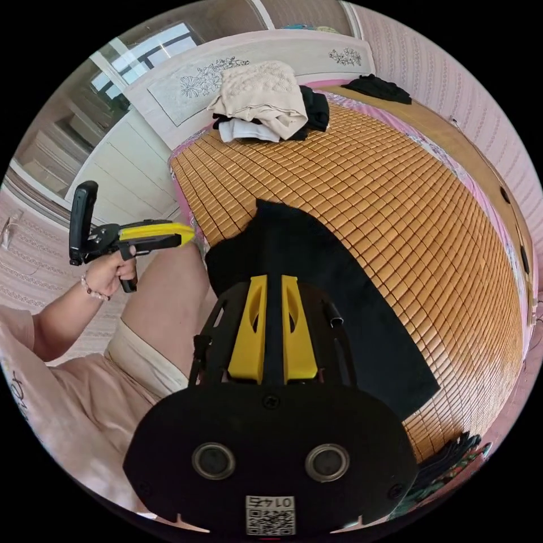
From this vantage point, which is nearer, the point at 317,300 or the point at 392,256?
the point at 317,300

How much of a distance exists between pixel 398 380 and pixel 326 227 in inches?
11.27

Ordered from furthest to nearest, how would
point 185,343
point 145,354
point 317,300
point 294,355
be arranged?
point 185,343 → point 145,354 → point 317,300 → point 294,355

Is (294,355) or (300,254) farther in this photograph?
(300,254)

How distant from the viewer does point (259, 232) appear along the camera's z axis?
28.2 centimetres

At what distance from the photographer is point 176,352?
23.4 cm

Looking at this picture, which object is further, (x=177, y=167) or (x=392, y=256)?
(x=177, y=167)

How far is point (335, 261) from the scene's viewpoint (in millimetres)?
242

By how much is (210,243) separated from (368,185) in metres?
0.356

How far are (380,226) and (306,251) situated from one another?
15.1 cm

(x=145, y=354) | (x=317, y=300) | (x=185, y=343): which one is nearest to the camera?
(x=317, y=300)

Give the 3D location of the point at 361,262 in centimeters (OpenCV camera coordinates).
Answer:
(14.4, -2.4, 23.4)

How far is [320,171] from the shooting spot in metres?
0.296

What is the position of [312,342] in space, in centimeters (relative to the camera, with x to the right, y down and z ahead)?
(1.9, 3.1, 6.9)

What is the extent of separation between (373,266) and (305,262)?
0.114 metres

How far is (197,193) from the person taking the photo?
0.366 meters

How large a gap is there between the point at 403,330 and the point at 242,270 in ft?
0.941

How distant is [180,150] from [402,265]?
883 mm

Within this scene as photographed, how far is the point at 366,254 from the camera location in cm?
23.5

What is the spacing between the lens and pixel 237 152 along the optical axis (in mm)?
376

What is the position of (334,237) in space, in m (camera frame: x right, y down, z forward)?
(0.105, -0.066, 0.251)

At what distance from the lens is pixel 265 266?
262 millimetres

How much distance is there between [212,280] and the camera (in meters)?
0.284
